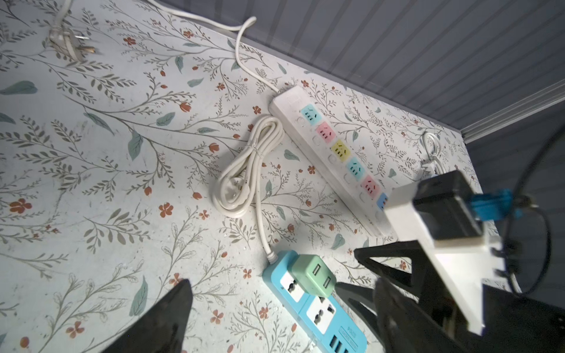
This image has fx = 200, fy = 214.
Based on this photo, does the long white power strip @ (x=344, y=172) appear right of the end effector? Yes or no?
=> yes
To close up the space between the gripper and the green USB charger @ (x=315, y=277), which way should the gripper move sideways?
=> right
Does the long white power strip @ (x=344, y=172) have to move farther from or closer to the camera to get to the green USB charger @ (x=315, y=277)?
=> closer
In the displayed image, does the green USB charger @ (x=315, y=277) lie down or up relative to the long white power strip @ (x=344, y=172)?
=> down
